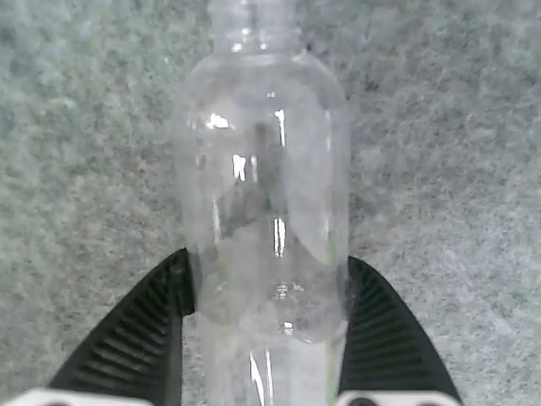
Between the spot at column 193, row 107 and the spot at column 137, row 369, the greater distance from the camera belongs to the spot at column 193, row 107.
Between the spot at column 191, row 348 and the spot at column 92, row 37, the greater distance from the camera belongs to the spot at column 191, row 348.
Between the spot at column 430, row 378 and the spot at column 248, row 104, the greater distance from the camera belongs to the spot at column 248, row 104.
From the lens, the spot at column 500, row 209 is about 136 millimetres away.
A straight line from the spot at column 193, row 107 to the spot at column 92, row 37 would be 31 millimetres long.
